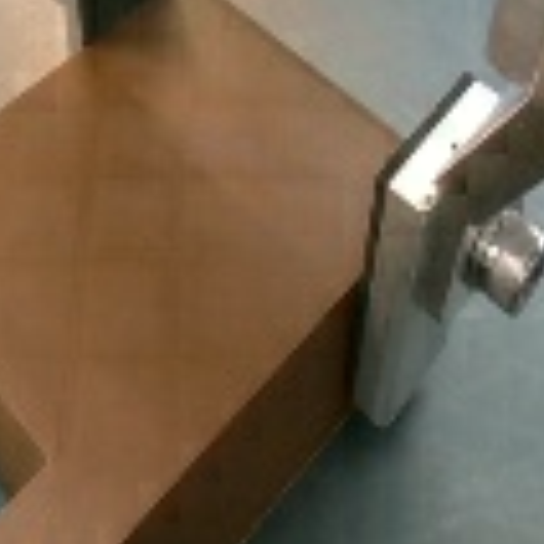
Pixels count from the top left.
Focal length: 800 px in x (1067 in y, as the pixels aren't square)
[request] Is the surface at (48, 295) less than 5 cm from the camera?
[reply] nope
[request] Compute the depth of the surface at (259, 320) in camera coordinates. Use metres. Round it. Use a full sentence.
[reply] In this image, the depth of the surface at (259, 320) is roughly 0.12 m.
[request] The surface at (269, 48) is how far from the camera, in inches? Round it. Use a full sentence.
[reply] The surface at (269, 48) lies at roughly 6 in from the camera.
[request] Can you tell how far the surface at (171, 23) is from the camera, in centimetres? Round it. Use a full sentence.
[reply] From where the picture was taken, the surface at (171, 23) is about 16 cm away.
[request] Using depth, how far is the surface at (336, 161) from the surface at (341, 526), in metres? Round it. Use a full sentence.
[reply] Going straight from the surface at (336, 161) to the surface at (341, 526) covers 0.05 m.
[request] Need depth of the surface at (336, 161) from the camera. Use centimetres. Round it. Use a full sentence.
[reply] The camera is separated from the surface at (336, 161) by 14 cm.
